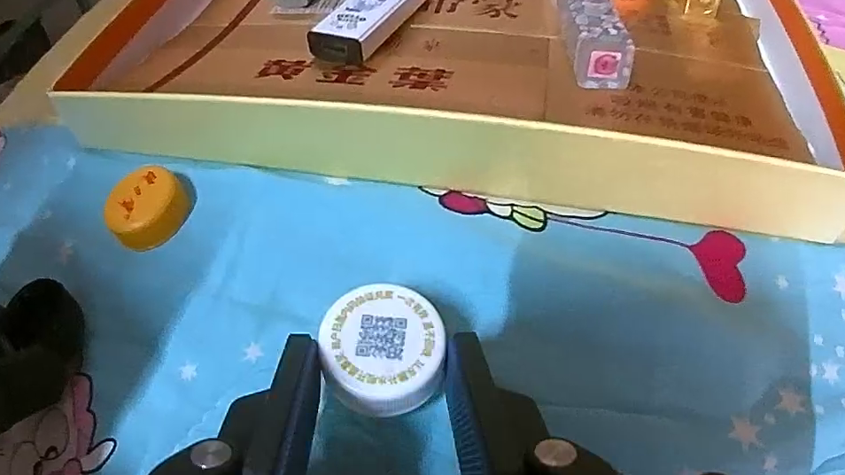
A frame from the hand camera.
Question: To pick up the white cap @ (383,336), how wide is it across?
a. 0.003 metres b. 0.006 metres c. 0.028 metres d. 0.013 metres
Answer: c

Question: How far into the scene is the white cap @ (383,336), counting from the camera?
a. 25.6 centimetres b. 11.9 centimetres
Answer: b

